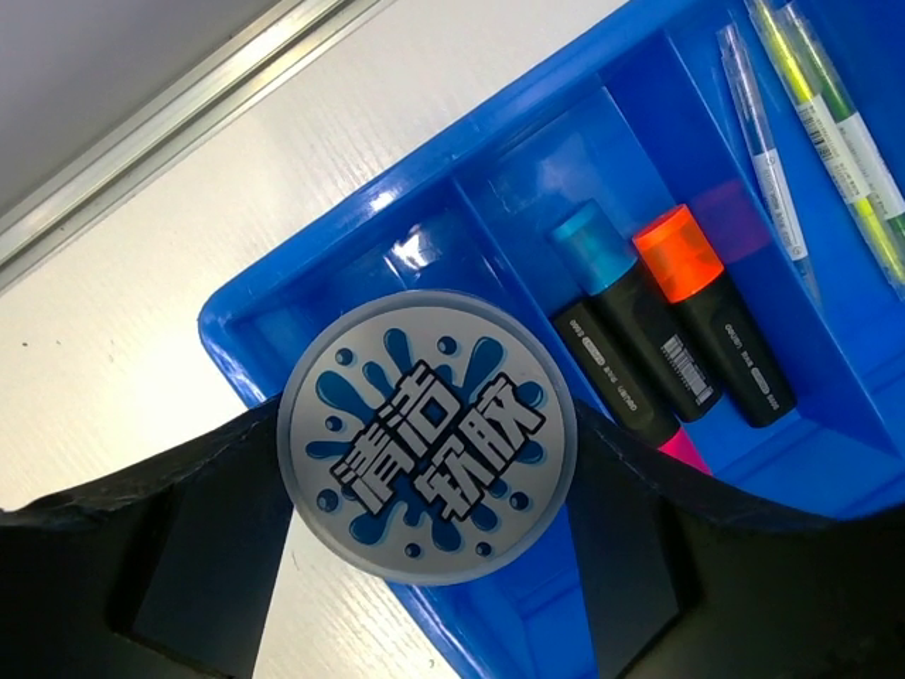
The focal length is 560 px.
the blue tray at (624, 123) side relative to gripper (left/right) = right
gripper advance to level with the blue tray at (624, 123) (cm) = 14
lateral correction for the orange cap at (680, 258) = right
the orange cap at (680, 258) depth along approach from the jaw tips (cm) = 9
